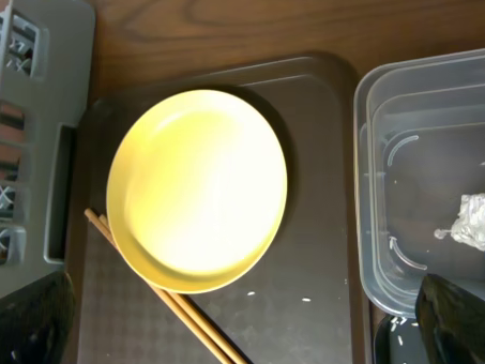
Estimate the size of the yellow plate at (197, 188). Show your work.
Real size ≈ 18.6 cm
Edge pixels: (196, 90), (196, 291)
Size in the image = 291 - 90 = 201 px
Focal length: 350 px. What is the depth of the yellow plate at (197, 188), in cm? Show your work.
Depth = focal length × real size / size in the image = 350 × 18.6 / 201 = 32.4 cm
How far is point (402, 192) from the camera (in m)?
0.265
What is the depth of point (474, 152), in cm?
25.1
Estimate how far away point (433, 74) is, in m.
0.187
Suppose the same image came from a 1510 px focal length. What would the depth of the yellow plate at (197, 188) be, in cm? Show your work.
Depth = focal length × real size / size in the image = 1510 × 18.6 / 201 = 139.7 cm
